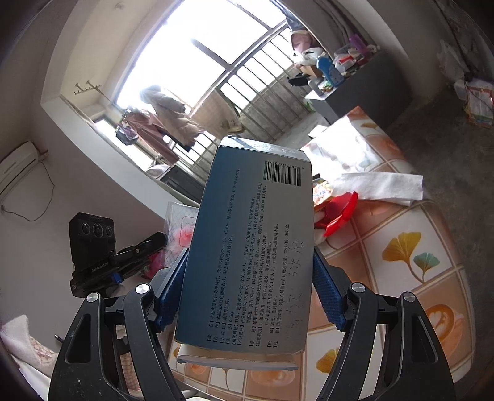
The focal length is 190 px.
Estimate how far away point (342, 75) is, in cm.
76.9
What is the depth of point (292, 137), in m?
1.993
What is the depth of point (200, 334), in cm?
7.6
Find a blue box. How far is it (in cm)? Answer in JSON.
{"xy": [247, 246], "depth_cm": 9.8}
